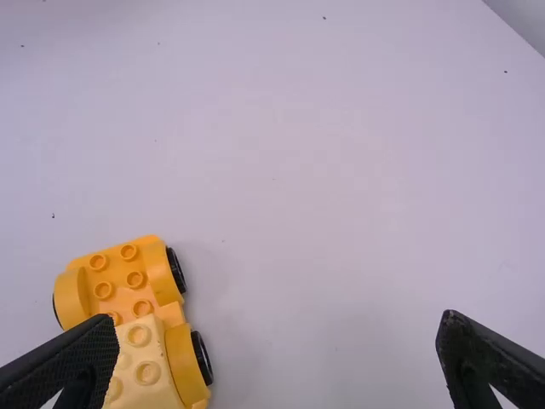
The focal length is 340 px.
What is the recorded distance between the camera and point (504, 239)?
0.223 metres

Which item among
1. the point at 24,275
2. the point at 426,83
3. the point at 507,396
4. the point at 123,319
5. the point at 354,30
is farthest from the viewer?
the point at 354,30

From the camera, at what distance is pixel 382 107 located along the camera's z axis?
0.271 metres

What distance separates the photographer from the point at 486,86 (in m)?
0.294

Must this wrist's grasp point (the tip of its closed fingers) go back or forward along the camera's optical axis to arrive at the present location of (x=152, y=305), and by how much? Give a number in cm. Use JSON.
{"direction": "forward", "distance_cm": 7.4}

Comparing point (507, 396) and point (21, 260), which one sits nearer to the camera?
point (507, 396)

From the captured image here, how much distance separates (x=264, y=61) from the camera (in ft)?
0.937

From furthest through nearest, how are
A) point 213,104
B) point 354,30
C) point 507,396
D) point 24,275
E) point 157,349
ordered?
1. point 354,30
2. point 213,104
3. point 24,275
4. point 157,349
5. point 507,396

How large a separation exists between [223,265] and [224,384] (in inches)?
2.54

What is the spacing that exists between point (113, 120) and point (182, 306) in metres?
0.149

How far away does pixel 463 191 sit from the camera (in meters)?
0.239

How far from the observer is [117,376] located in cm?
13.7

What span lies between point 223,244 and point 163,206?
0.048 meters

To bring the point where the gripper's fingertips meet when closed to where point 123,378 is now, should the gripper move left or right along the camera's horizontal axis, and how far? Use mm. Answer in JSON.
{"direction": "left", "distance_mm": 63}

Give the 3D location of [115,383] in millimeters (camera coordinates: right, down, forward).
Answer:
(-65, 72, 136)

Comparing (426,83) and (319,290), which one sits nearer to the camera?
(319,290)

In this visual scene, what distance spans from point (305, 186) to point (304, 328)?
0.094 metres

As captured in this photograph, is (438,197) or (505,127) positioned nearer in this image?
(438,197)

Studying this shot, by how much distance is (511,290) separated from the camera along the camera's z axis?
20.7cm

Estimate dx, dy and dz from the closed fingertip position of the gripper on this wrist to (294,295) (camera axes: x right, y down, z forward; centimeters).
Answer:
(1.1, 1.6, 10.2)

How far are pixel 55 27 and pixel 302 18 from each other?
8.69 inches

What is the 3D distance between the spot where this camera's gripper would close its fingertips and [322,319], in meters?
0.104

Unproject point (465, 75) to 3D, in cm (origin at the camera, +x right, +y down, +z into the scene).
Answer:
(17.3, -12.0, 29.8)

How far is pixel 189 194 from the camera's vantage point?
0.729 ft

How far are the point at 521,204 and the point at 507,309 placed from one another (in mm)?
82

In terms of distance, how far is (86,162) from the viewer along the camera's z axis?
0.228m

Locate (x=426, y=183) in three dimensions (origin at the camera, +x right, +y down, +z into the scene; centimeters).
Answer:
(11.0, -1.8, 24.0)
